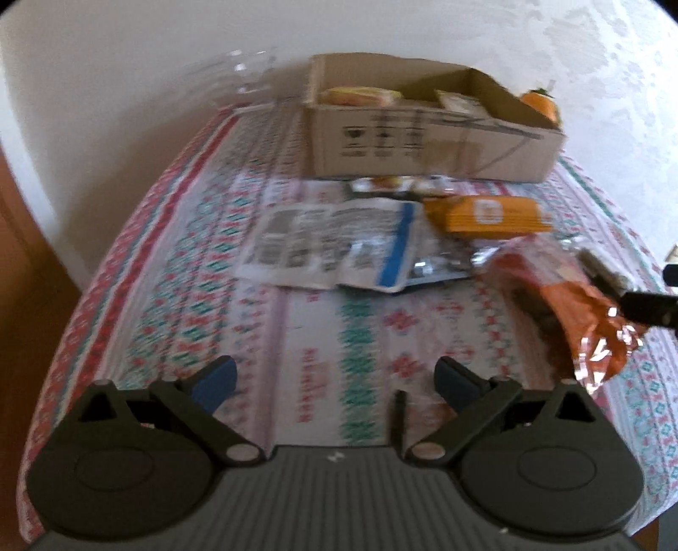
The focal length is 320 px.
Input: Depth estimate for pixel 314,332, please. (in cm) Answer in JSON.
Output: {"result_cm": 17.0}
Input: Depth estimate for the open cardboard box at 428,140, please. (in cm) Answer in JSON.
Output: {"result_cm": 23.6}
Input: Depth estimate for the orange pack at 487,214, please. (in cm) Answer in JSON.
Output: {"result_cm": 16.6}
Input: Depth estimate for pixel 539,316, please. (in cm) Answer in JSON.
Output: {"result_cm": 16.6}
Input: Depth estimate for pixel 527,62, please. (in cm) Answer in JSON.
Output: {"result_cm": 35.2}
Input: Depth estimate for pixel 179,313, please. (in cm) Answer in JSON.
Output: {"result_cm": 17.6}
